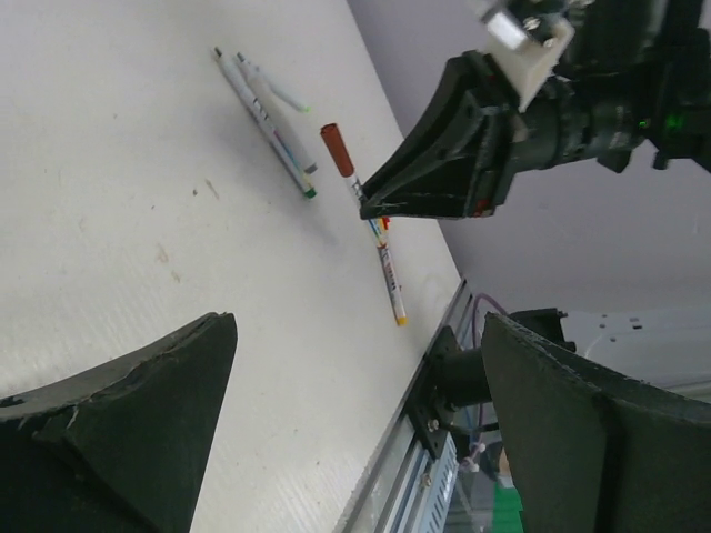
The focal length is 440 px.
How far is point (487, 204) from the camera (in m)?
0.32
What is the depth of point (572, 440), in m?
0.08
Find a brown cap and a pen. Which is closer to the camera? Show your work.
Brown cap: pixel (331, 138), depth ≈ 27.2 cm
Pen: pixel (230, 71), depth ≈ 33.1 cm
Comparison: 27.2 < 33.1
Answer: brown cap
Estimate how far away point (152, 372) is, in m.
0.09
